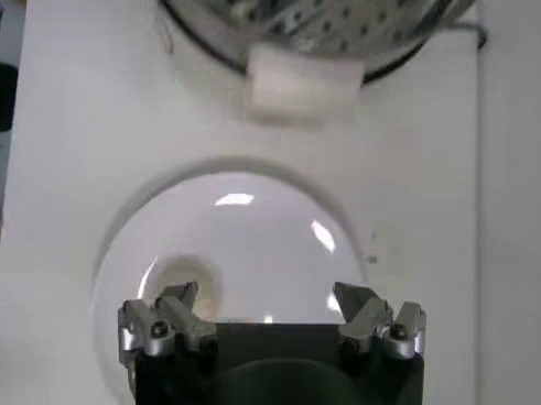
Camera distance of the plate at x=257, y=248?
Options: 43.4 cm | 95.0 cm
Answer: 43.4 cm
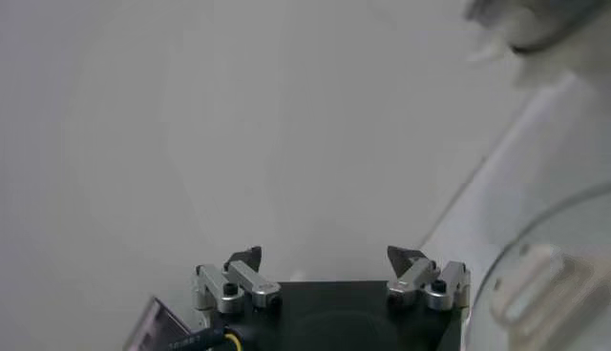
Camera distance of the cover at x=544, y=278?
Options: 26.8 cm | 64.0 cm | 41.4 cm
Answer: 26.8 cm
